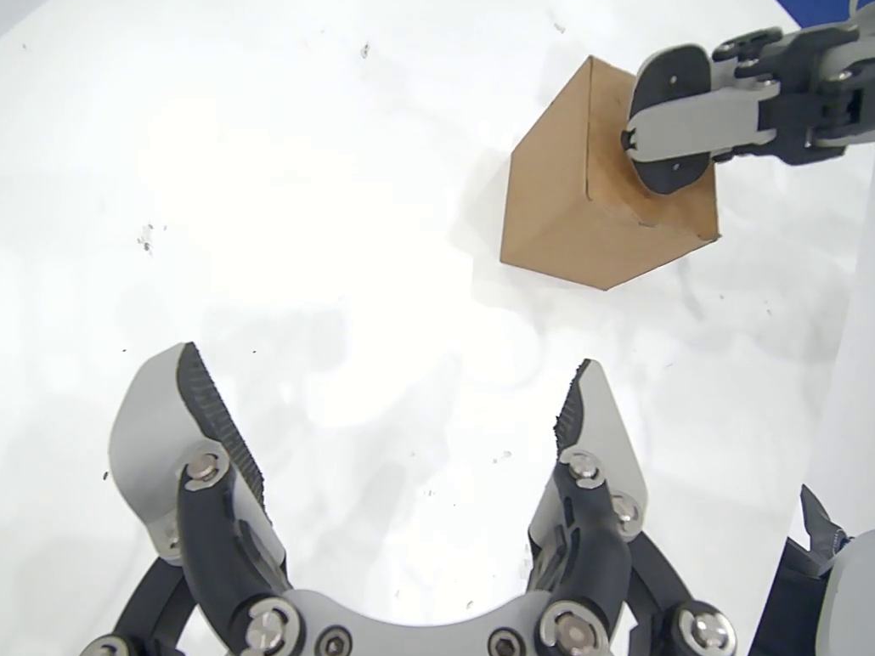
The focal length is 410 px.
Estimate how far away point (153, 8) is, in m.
0.214
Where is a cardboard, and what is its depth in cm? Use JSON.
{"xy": [582, 221], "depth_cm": 20.0}
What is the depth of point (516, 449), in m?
0.238
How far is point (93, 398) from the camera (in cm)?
18.1
